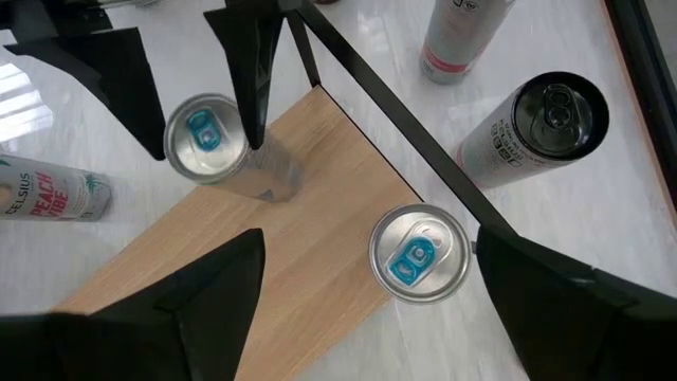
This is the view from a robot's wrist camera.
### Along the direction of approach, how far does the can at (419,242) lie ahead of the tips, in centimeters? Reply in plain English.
The forward distance from the fingertips along the tool axis to the can at (419,242) is 5.4 cm.

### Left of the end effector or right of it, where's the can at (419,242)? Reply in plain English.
In the photo, the can at (419,242) is found to the right of the gripper.

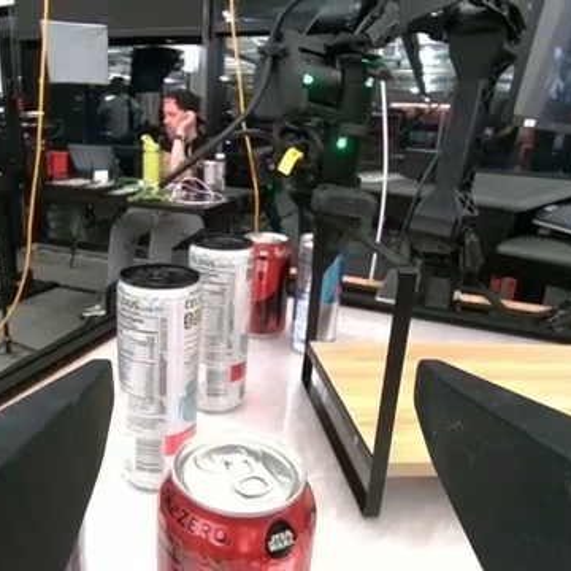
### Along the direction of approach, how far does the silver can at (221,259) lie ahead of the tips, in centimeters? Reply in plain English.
The forward distance from the fingertips along the tool axis to the silver can at (221,259) is 31.8 cm.

